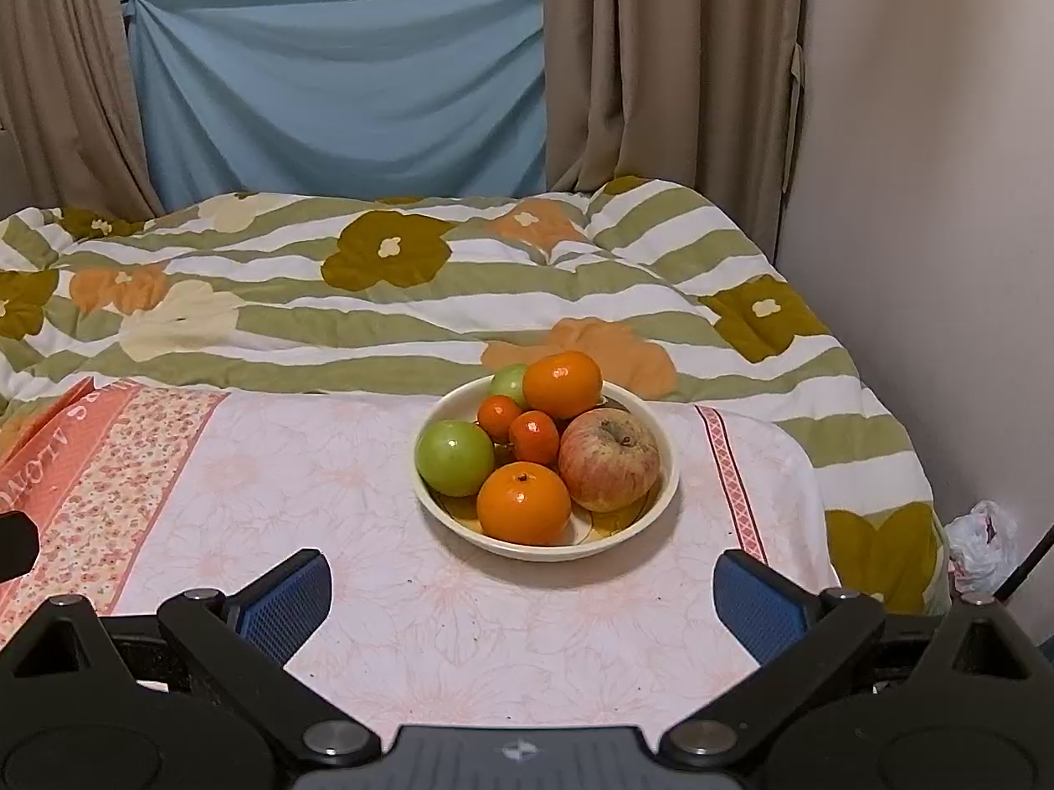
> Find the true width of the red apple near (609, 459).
7 centimetres
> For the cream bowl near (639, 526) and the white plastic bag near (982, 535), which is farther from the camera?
the white plastic bag
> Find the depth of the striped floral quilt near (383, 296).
104 centimetres
